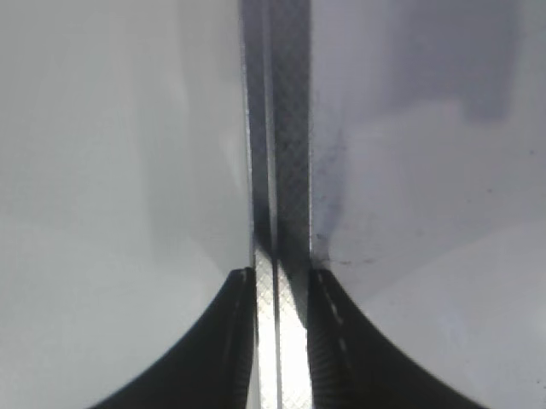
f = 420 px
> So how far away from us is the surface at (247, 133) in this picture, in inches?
The depth is 4.3 inches.
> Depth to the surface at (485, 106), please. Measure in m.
0.106 meters, roughly.
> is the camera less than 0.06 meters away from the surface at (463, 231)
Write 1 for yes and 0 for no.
0
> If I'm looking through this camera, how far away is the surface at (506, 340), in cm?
It's roughly 12.9 centimeters from the lens.
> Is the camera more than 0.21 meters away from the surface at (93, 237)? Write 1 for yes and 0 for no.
0
